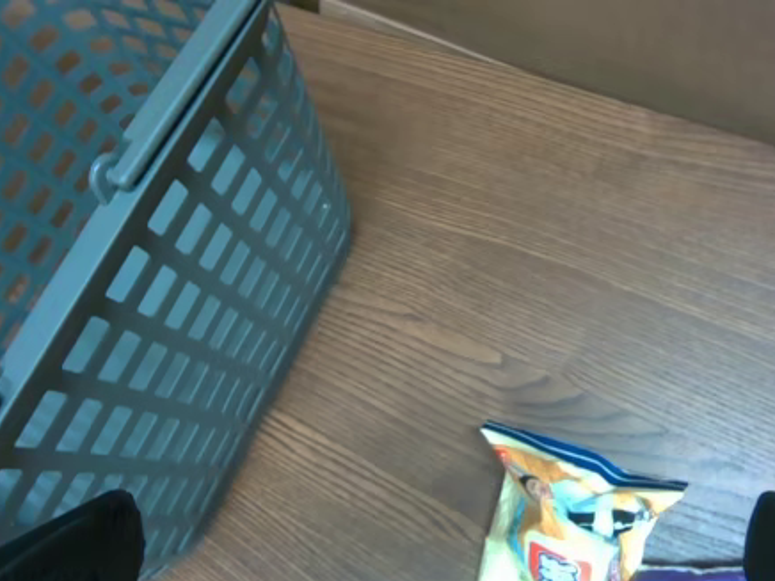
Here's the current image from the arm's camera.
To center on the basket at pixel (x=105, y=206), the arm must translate left.
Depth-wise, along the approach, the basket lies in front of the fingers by 6.0 inches.
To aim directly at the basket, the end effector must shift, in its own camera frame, up.
